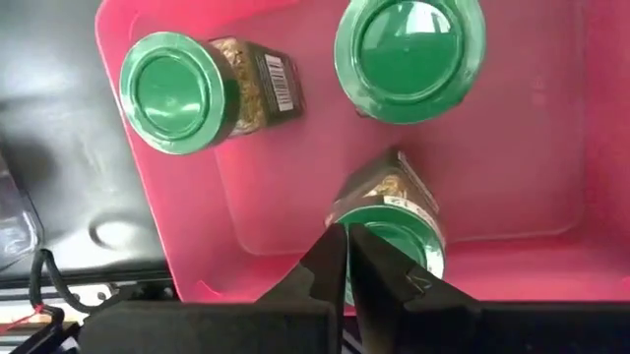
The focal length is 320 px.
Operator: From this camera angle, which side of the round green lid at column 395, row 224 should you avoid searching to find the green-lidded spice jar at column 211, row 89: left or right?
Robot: right
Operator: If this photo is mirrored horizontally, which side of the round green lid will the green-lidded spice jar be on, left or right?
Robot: right
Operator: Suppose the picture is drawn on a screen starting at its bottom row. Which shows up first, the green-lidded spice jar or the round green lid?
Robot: the round green lid
